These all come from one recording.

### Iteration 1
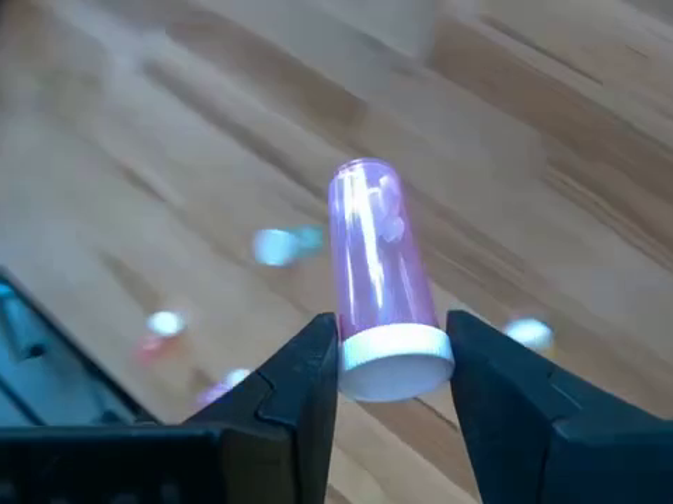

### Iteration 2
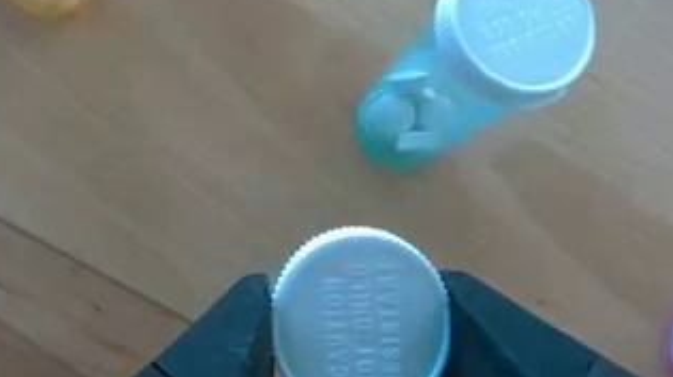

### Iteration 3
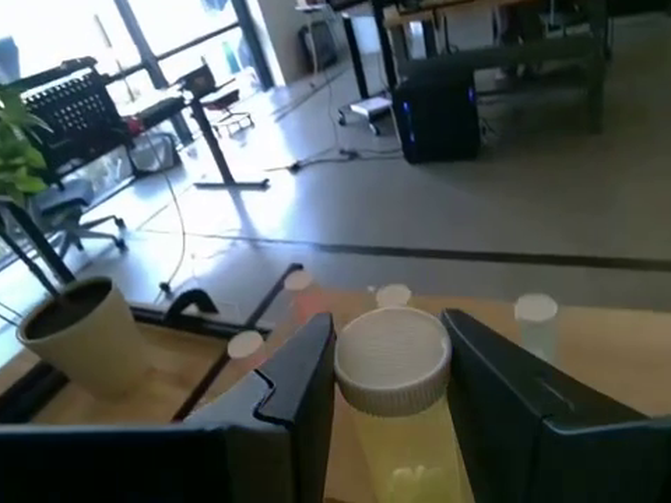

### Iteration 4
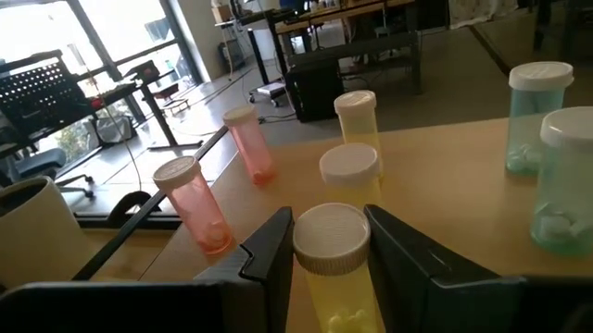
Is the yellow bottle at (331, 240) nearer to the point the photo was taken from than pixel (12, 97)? Yes
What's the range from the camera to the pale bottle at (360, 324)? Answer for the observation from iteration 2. Around 0.097 metres
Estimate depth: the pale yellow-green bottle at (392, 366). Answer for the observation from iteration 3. Around 0.091 metres
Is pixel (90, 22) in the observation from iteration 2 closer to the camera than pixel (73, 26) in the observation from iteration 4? Yes
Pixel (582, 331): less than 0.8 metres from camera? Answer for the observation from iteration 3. Yes
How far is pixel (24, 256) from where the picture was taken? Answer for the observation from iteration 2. Around 0.282 metres
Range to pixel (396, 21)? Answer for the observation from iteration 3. Around 2.868 metres
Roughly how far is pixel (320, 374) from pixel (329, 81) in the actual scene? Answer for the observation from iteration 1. Around 0.330 metres
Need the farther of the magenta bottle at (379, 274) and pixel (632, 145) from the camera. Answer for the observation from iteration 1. Pixel (632, 145)
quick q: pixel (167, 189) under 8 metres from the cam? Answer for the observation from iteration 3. Yes
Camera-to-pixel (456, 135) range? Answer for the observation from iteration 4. Around 0.244 metres
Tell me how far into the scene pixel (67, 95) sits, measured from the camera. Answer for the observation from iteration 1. Around 0.487 metres
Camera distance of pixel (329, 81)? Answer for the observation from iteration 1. Around 0.365 metres
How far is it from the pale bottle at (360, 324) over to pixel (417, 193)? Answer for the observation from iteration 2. Around 0.078 metres
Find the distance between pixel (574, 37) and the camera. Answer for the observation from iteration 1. Around 0.292 metres
